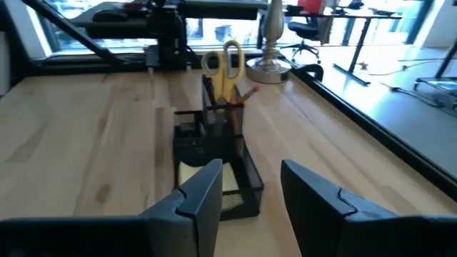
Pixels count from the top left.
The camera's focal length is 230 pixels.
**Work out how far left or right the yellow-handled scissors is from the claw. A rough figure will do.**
Taken left-right from the claw, the yellow-handled scissors are located 26 millimetres left.

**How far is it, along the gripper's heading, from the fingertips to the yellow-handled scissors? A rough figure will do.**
Along the gripper's pointing direction, the yellow-handled scissors lie ahead of the fingertips by 276 millimetres.

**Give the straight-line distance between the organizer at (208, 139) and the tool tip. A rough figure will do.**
Measured from the fingertips, the organizer at (208, 139) is 231 millimetres away.

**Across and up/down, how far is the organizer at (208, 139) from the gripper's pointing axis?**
To line the gripper up with the organizer at (208, 139) in its own frame, it should move 47 millimetres left and 76 millimetres down.

